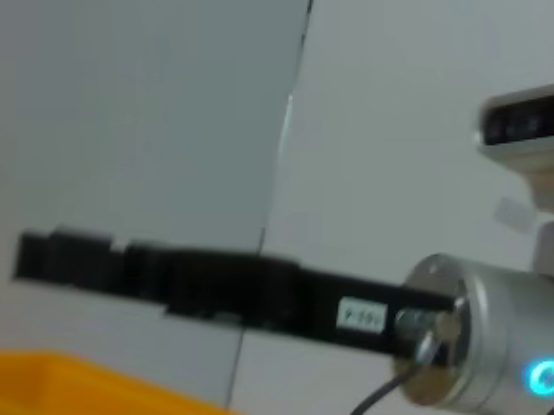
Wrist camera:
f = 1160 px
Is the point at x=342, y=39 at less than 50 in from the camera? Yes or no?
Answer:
Yes.
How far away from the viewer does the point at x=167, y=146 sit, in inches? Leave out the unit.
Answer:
32.1
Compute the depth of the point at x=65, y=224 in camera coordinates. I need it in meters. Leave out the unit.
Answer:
0.724
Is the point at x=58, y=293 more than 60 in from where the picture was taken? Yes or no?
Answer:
No.
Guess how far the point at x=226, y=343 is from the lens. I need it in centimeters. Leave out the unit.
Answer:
95.7
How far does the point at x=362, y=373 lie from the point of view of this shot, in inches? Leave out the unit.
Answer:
37.0
